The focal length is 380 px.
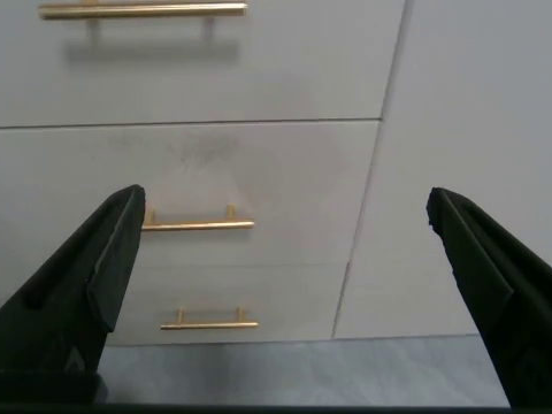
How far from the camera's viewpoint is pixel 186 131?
0.35 metres

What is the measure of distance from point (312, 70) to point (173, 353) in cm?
62.9

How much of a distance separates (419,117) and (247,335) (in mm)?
458

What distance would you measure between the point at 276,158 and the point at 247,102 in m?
0.07

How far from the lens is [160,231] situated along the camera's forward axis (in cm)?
41.5

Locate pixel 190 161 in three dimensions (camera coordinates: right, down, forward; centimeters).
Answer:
(-8.8, -4.6, 37.8)

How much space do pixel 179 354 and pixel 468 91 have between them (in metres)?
0.67

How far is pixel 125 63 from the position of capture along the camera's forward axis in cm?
30.6

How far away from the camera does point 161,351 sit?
0.74 m

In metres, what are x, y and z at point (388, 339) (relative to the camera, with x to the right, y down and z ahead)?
(0.222, 0.266, 0.752)

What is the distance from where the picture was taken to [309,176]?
401mm

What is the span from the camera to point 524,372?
0.289 ft

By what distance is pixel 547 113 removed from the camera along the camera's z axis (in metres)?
0.36

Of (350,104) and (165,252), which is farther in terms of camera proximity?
(165,252)

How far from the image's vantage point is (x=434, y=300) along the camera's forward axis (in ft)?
1.95

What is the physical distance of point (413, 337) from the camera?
0.75 metres

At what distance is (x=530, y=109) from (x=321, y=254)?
0.902ft

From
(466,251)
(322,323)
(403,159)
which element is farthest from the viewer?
(322,323)

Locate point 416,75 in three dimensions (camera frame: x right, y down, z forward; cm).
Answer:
(12.1, -11.4, 32.6)

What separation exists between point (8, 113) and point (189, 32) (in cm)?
18.7

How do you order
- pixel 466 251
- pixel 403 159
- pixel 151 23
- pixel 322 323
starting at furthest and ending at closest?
pixel 322 323, pixel 403 159, pixel 151 23, pixel 466 251

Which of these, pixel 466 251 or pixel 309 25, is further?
pixel 309 25
